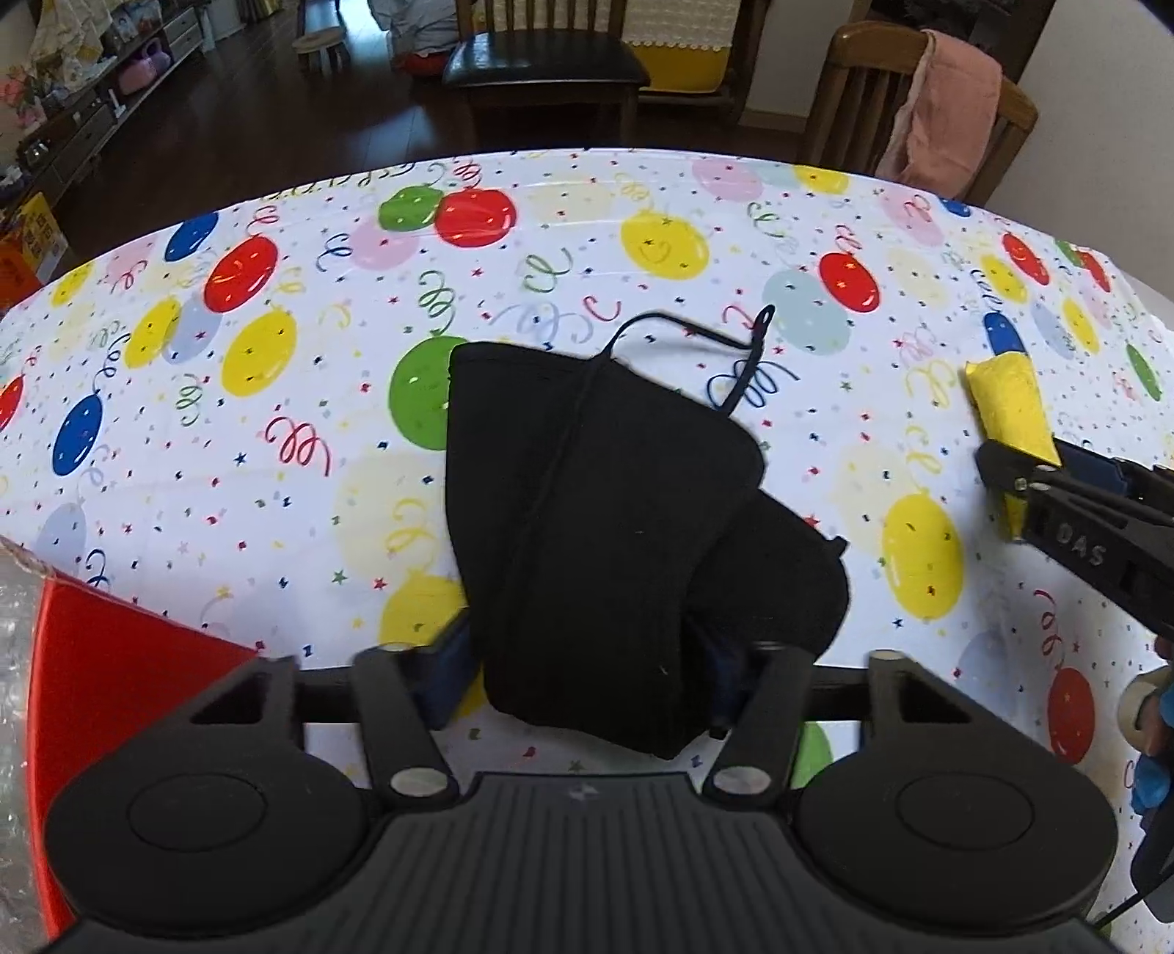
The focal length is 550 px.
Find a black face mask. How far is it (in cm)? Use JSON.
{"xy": [625, 558], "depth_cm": 13.6}
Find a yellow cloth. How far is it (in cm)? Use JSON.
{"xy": [1004, 389], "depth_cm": 19.2}
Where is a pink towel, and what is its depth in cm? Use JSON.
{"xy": [943, 124], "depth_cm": 54.7}
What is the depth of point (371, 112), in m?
1.535
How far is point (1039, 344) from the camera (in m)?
0.232
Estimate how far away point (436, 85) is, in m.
1.601
